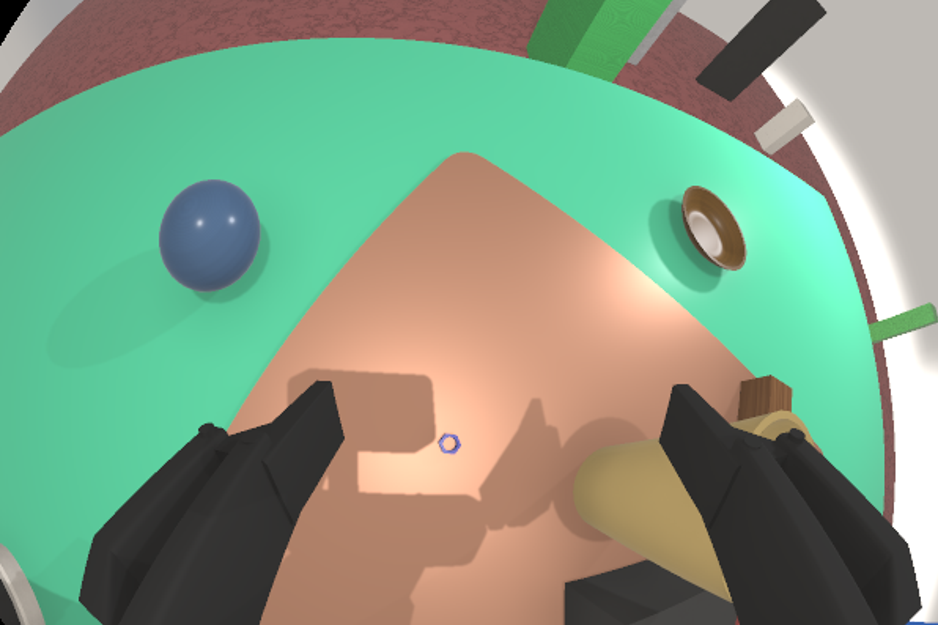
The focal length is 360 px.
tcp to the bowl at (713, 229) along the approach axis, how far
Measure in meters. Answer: ~0.216 meters
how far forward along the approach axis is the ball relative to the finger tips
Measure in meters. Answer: ~0.038 meters
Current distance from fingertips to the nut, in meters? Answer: ~0.079 meters
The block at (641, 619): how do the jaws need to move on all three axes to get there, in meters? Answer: 0.061 meters to the right; 0.102 meters down; 0.020 meters back
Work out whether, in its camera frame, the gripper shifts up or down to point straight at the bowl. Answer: up
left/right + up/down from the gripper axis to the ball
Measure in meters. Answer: 0.126 meters to the left; 0.056 meters up
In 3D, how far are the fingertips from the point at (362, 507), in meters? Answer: ~0.104 meters
